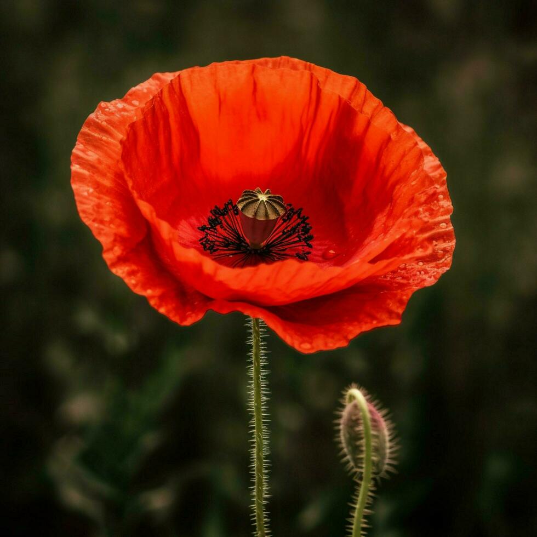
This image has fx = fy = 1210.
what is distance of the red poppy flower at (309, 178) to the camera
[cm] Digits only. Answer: 25.1
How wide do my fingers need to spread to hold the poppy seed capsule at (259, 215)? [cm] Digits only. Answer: 0.8
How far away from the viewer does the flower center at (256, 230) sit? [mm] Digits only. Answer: 236
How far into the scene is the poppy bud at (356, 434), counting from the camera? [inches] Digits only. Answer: 8.6
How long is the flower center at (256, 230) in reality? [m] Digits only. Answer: 0.022
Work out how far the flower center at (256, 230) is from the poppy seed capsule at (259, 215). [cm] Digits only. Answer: 0.7
